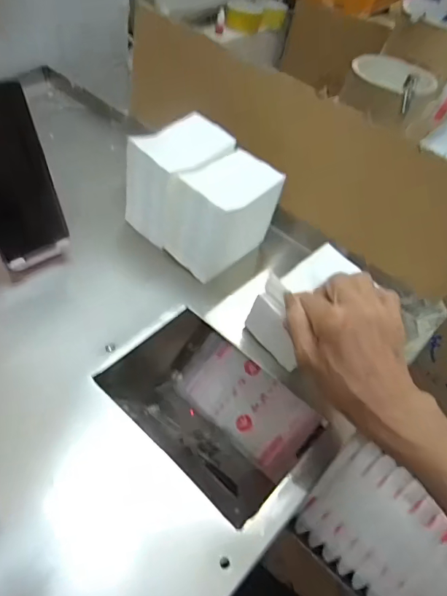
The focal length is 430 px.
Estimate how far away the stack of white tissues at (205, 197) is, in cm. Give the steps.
Endpoints: (127, 140), (262, 242)
Actual size: about 19.1 cm
Size in the image = sqrt((262 - 127)^2 + (242 - 140)^2) = 169 px
Distance from the camera = focal length * actual size / size in the image = 430 * 19.1 / 169 = 48.6 cm
